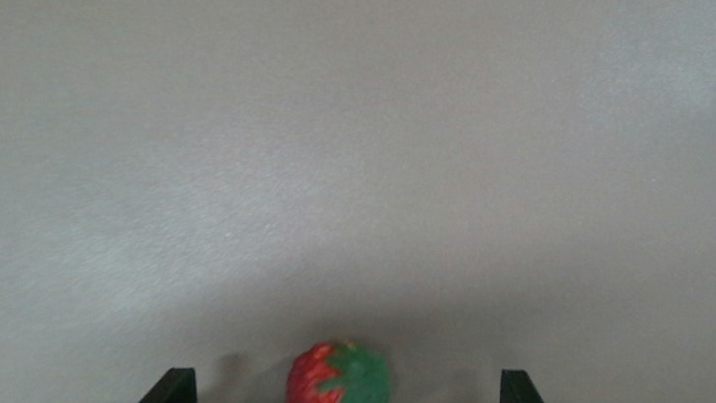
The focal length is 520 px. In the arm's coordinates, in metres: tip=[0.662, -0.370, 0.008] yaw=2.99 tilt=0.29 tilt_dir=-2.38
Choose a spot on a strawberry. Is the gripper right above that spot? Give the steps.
Strawberry: pixel (337, 393)
Where the gripper would land: (349, 381)
Offset right in the image ≈ -0.005 m
Offset up in the image ≈ -0.002 m
Image right, in the arm's axes = (cos(yaw), sin(yaw)) = (cos(2.99), sin(2.99)) = (-0.989, 0.151)
Image up, in the arm's axes = (-sin(yaw), cos(yaw)) = (-0.151, -0.989)
Move = offset right × image right + offset up × image up = -0.005 × (-0.989, 0.151) + (-0.002) × (-0.151, -0.989) = (0.005, 0.001) m
Target = tip + move = (0.662, -0.370) + (0.005, 0.001) = (0.667, -0.369) m
Distance to move = √(0.005² + 0.001²) = 0.005 m
Lined up (within 0.02 m)? 0.005 < 0.02, so yes
